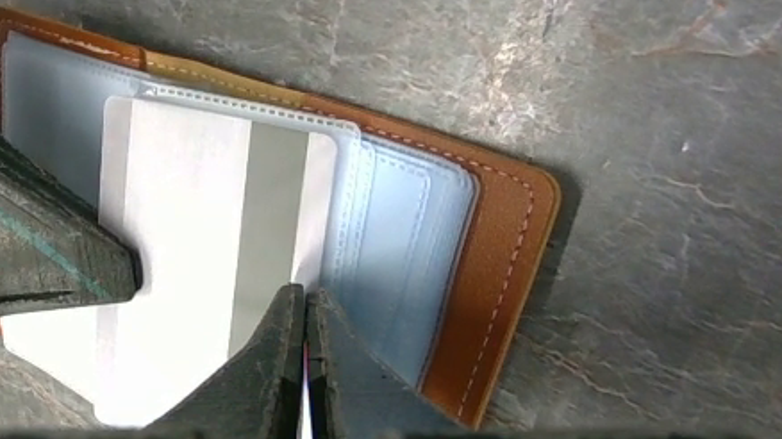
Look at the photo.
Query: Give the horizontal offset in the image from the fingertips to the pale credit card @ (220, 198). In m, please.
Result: 0.019 metres to the left
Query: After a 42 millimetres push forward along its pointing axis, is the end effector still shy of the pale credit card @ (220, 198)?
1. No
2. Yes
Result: 1
